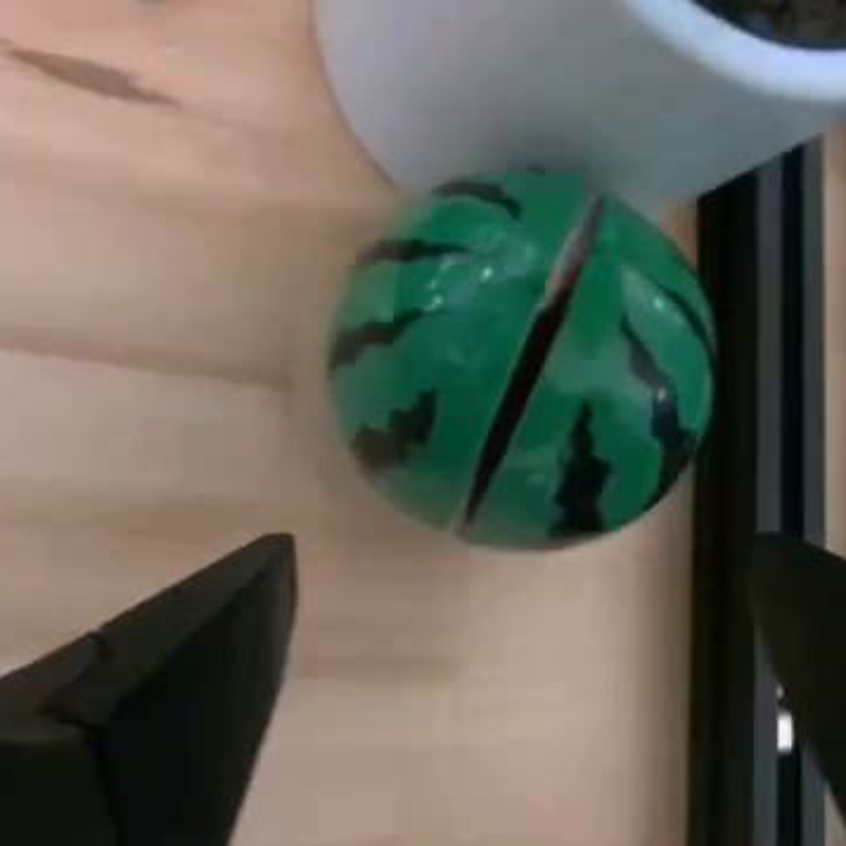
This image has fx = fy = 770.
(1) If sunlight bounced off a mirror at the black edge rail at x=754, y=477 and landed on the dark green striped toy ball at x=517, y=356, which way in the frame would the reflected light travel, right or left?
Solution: left
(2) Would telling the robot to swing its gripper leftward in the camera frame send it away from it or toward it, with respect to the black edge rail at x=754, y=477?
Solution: away from it
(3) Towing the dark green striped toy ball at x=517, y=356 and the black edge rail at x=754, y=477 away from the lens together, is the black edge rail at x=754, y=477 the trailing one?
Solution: no
